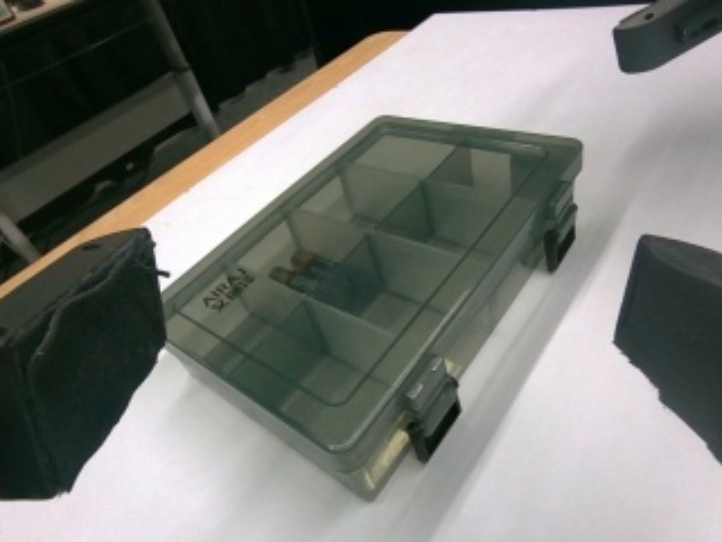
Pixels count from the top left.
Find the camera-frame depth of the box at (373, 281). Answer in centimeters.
25.4cm.

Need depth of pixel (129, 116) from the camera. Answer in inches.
65.4in.

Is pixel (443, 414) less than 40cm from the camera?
Yes.

